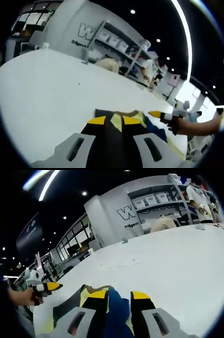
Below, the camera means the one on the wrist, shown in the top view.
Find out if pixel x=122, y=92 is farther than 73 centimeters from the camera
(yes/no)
No
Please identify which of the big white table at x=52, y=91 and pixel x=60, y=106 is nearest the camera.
Pixel x=60, y=106
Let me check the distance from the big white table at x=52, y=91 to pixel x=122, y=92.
32.0 centimeters
